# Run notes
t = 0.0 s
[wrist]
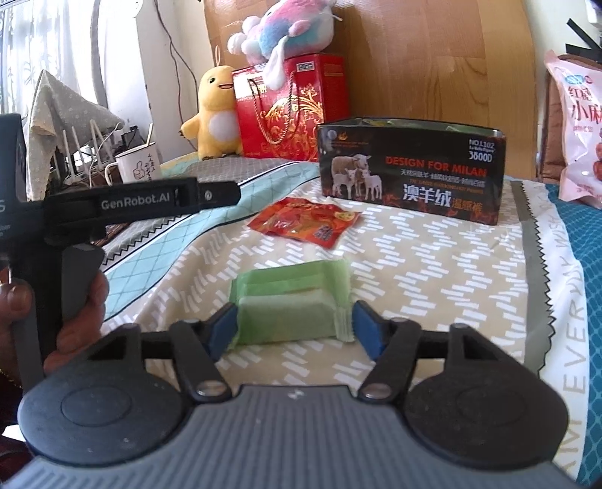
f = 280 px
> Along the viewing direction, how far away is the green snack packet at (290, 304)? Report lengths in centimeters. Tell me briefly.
Maybe 12.9cm.
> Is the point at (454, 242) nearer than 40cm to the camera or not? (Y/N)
Y.
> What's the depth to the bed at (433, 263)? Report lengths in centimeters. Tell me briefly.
Maybe 18.7cm.
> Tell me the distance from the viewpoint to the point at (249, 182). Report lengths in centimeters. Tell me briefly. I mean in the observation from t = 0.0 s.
Looks like 38.6cm.
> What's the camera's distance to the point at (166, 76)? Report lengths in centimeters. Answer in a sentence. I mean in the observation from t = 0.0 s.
It's about 68.4cm away.
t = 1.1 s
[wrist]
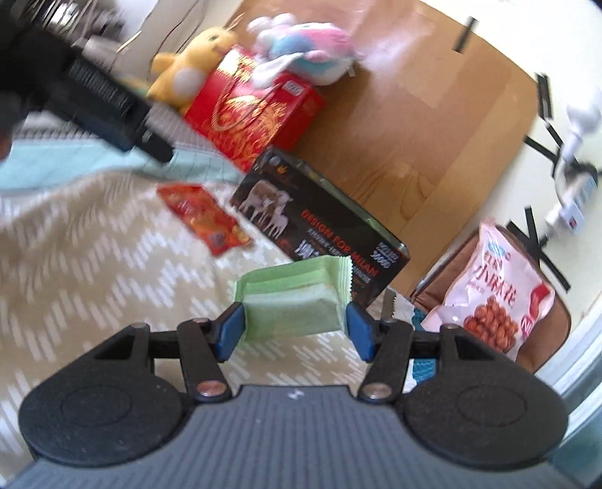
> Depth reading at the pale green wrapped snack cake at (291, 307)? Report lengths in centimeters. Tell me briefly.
Looks like 13.0cm.
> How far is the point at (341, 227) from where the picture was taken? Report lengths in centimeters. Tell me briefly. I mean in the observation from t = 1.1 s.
About 28.4cm from the camera.
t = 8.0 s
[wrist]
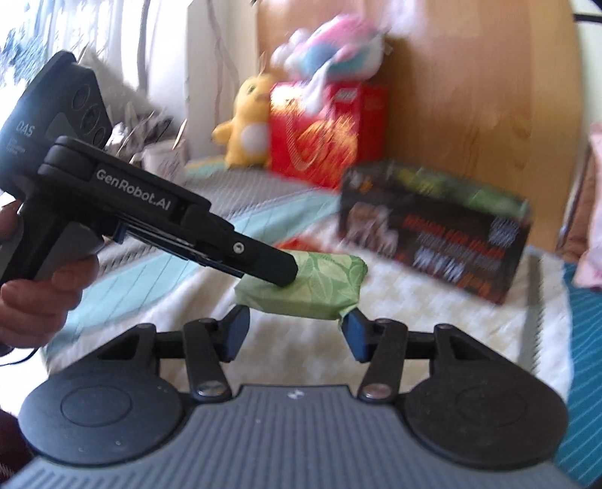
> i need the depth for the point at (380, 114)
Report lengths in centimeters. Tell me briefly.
About 45.3cm.
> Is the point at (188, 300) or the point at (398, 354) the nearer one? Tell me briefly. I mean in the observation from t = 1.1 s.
The point at (398, 354), I think.
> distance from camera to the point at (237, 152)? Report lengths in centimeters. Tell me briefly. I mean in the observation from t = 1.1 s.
Somewhere near 48.3cm.
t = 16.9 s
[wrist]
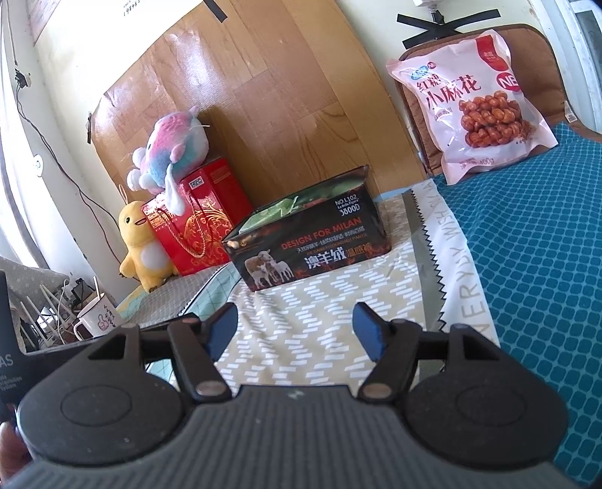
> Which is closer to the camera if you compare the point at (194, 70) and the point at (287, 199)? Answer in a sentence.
It looks like the point at (287, 199) is nearer.
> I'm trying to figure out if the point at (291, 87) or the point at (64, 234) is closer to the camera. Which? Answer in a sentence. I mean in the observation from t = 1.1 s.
I'd say the point at (64, 234).
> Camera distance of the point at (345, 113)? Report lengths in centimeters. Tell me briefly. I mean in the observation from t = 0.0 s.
About 48.8cm.
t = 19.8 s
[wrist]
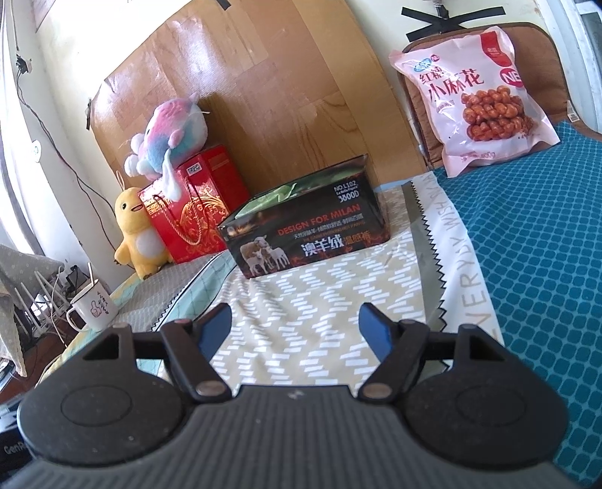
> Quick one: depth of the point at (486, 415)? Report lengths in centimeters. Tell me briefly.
4.0cm.
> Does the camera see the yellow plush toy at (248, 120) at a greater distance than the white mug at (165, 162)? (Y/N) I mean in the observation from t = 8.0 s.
Y.
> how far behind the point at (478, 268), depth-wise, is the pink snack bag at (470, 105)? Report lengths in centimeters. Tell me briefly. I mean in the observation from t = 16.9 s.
11.6cm.
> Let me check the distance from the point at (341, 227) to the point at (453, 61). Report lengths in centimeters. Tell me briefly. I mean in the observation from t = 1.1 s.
45.1cm
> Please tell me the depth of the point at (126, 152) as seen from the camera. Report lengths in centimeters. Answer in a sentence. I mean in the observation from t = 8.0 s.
The camera is 70.4cm from the point at (126, 152).
